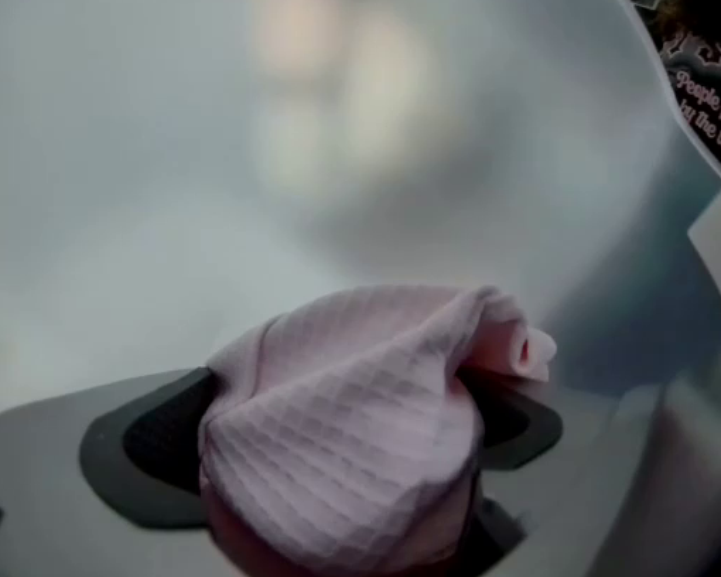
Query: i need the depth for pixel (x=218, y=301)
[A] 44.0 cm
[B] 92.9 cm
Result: A
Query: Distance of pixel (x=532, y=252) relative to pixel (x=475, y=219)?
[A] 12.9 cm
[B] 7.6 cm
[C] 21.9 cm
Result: A
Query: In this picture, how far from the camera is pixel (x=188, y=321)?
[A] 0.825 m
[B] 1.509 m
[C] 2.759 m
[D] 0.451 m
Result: D
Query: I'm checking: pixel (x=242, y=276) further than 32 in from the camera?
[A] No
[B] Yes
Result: A
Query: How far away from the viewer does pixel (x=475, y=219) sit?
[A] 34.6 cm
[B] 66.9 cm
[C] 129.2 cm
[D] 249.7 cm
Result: A
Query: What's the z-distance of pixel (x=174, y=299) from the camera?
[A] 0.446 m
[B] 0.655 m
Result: A
